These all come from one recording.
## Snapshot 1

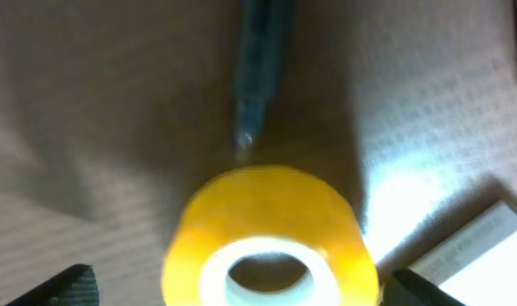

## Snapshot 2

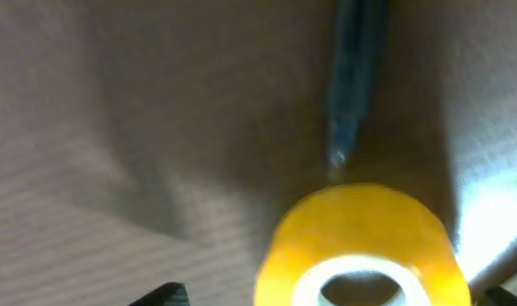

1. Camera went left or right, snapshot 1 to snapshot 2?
Left.
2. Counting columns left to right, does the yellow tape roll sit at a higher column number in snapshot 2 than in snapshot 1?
Yes.
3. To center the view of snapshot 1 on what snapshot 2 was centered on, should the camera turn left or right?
Left.
